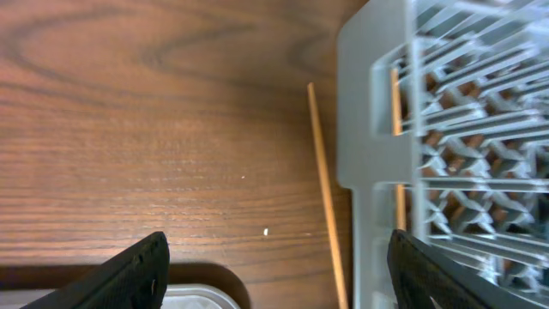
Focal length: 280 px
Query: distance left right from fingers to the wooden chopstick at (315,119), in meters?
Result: 0.041 to the right
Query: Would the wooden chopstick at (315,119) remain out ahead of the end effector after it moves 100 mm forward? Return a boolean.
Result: True
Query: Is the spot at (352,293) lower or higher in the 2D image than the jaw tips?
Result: Lower
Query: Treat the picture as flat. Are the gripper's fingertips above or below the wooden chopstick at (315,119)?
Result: Below
